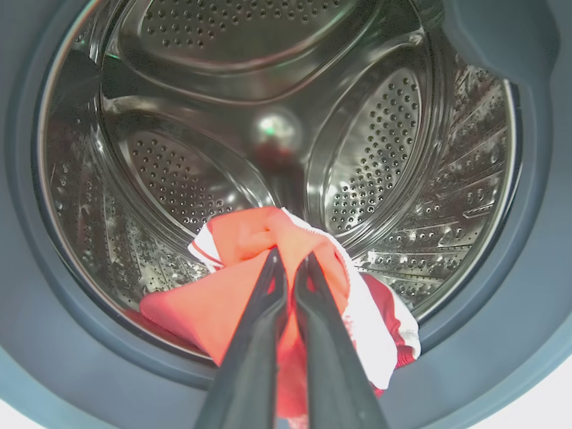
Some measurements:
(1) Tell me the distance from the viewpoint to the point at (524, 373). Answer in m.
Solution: ~0.158 metres
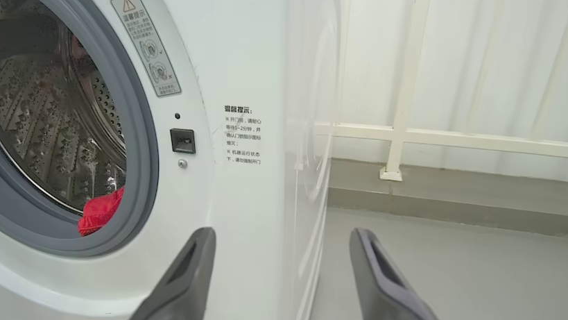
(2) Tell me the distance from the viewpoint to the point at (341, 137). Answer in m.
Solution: ~1.144 metres
